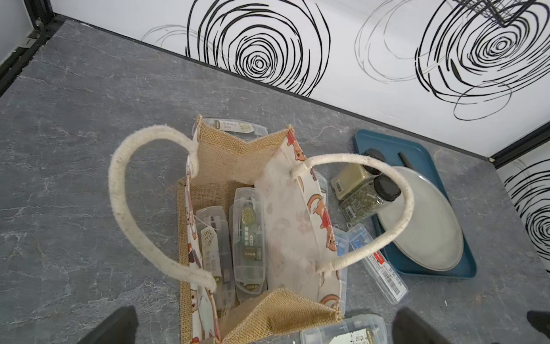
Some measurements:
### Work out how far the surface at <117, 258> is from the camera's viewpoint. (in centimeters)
approximately 33.3 centimeters

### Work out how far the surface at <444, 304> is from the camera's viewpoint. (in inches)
approximately 19.2 inches

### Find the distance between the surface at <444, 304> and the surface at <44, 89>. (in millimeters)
approximately 749 millimeters

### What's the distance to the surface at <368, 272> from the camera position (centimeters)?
approximately 45.9 centimeters

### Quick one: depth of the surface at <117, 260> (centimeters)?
approximately 33.2 centimeters

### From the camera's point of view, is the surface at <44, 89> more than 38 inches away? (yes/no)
no

